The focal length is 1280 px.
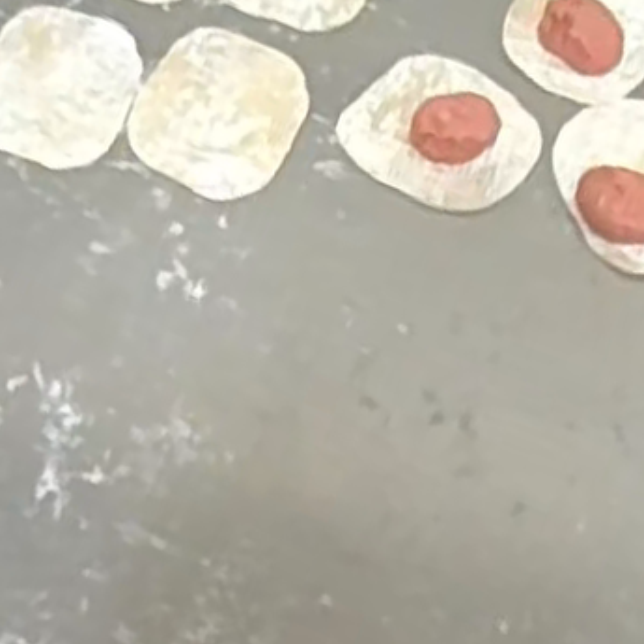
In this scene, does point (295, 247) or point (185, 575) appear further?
point (295, 247)

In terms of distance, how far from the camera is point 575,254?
564 mm

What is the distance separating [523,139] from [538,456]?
0.149 metres

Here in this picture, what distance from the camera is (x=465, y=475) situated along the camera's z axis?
1.737ft

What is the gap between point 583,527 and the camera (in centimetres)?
52.0

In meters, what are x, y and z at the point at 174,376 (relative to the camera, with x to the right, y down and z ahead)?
(-0.063, 0.023, 0.544)

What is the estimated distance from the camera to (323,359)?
0.545 m

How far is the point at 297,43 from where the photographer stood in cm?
60.8

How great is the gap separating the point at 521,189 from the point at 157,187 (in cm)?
16.4

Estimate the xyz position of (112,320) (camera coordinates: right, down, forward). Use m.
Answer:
(-0.091, -0.001, 0.554)

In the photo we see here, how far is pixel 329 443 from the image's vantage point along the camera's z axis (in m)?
0.530

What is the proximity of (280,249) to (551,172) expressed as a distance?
0.417ft

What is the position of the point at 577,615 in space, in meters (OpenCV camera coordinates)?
(0.100, 0.115, 0.507)

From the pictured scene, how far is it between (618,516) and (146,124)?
273 mm

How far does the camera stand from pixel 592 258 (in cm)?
56.3

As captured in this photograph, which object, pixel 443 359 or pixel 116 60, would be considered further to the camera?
pixel 116 60

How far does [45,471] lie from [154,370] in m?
0.062

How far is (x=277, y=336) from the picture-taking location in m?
0.550

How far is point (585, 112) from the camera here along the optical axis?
0.592 meters

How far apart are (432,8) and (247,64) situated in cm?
9.4
